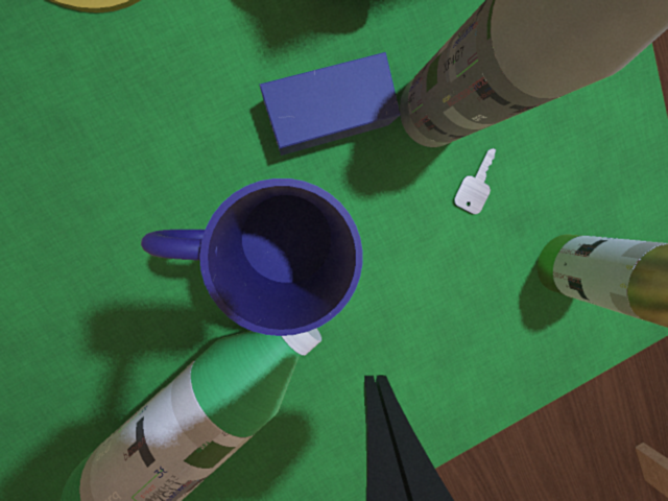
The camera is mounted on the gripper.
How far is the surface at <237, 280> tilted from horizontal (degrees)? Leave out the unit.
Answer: 90
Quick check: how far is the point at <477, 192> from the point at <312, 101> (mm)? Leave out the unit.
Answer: 138
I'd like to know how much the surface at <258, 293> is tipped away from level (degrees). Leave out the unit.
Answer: 90
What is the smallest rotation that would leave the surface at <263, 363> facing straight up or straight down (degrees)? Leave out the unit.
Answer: 31
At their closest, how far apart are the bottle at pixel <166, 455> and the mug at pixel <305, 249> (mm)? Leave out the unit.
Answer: 6
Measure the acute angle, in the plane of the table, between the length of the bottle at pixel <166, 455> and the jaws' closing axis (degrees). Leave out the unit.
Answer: 41
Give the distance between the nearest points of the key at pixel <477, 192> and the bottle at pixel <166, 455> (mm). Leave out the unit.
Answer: 139
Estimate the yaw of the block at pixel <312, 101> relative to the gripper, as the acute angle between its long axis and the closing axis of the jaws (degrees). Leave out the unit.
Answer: 17
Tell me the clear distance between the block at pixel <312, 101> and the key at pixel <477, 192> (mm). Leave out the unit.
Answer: 70
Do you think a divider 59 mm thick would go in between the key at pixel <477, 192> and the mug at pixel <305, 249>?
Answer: yes
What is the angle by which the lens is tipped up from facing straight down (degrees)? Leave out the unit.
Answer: 12
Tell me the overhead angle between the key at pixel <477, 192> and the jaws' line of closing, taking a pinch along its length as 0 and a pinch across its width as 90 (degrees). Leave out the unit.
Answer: 66
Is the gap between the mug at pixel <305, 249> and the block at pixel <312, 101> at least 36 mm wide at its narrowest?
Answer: no
